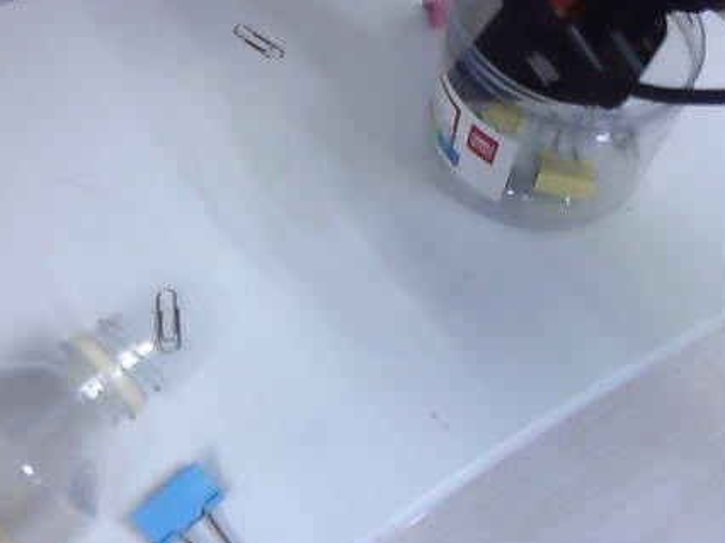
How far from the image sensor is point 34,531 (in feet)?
0.772

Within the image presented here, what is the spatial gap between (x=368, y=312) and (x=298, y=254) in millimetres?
38

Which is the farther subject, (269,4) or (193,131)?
(269,4)

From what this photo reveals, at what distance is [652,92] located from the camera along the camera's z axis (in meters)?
0.248

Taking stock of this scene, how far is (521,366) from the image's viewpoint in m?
0.289

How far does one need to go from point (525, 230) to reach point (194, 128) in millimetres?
148

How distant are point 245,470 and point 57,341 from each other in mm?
85

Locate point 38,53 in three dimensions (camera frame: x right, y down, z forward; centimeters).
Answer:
(-14.2, -9.6, 36.3)

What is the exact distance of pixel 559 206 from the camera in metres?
0.317

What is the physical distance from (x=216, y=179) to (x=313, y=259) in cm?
5.6

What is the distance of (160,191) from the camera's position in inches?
12.83

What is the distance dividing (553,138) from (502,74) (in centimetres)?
3.3

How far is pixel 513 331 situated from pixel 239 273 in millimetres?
109

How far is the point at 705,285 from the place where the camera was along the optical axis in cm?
30.9

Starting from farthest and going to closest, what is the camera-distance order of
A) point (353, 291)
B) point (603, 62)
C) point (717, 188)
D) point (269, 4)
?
1. point (269, 4)
2. point (717, 188)
3. point (353, 291)
4. point (603, 62)

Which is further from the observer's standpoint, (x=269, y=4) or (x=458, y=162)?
(x=269, y=4)

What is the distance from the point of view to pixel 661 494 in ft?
1.055

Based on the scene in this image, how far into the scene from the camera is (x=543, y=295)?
1.000 ft

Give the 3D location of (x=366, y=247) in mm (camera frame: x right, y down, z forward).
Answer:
(2, -10, 314)

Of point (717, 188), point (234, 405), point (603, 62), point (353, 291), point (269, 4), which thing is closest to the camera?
point (603, 62)

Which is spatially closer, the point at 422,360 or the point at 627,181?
the point at 422,360

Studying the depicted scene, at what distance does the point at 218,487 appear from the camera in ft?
0.856

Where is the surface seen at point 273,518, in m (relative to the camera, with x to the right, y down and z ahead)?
(-0.030, 0.082, 0.259)
